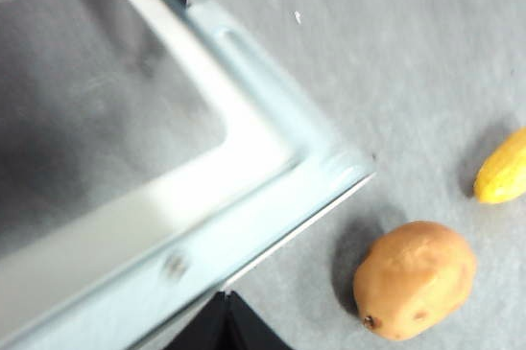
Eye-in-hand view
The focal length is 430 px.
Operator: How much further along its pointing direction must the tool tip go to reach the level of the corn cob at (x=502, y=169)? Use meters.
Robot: 0.251m.
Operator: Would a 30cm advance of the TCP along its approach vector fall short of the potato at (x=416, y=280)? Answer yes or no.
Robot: No.
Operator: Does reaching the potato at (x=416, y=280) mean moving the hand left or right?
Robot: Right.
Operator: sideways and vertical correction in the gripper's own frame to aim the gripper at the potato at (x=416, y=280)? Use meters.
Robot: Right 0.111m and down 0.054m.
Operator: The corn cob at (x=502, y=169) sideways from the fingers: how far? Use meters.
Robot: Right 0.228m.
